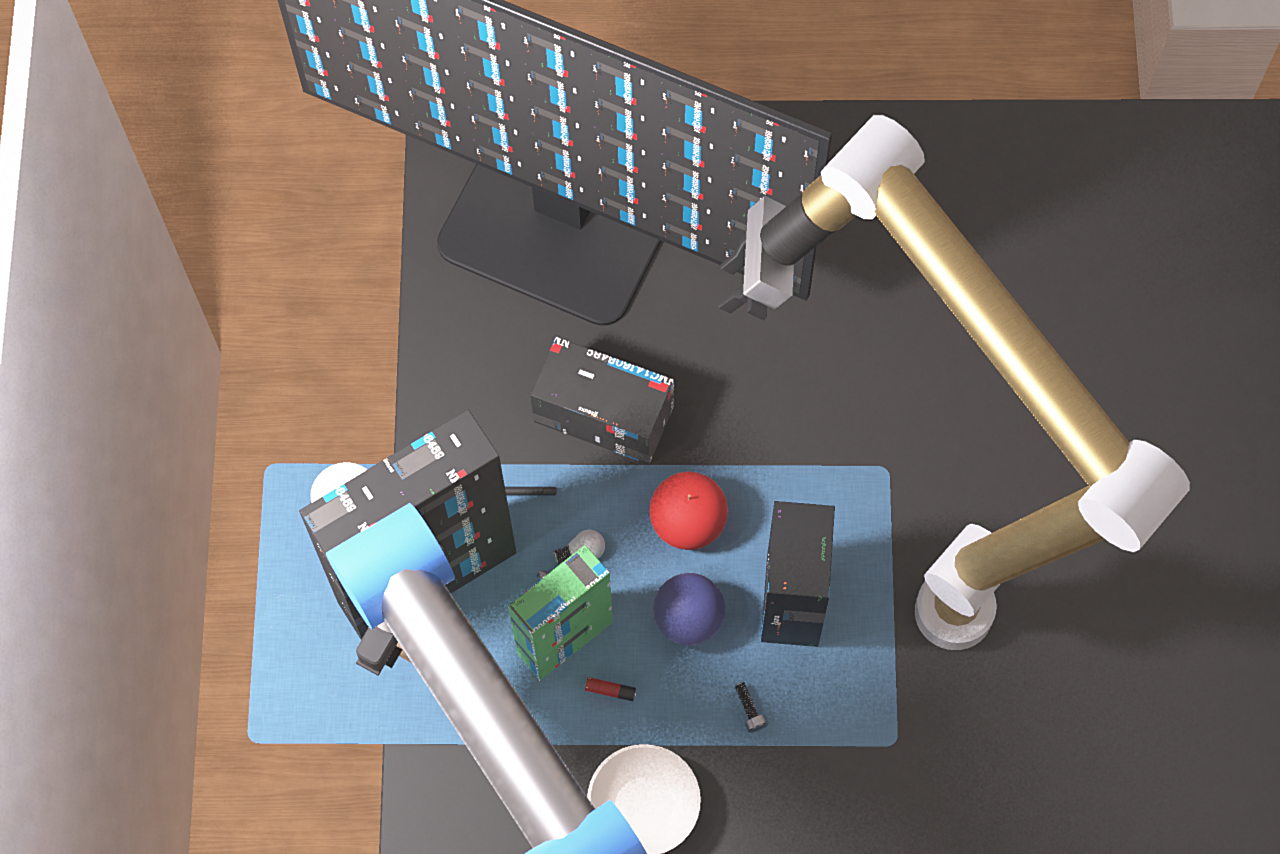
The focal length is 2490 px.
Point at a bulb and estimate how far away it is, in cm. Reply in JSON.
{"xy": [578, 542], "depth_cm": 253.5}
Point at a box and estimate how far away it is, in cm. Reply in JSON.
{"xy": [797, 573], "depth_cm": 237.0}
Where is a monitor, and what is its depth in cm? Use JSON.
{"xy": [558, 142], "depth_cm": 248.0}
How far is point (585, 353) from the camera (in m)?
2.555
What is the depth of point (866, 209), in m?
2.122
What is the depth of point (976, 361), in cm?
263.3
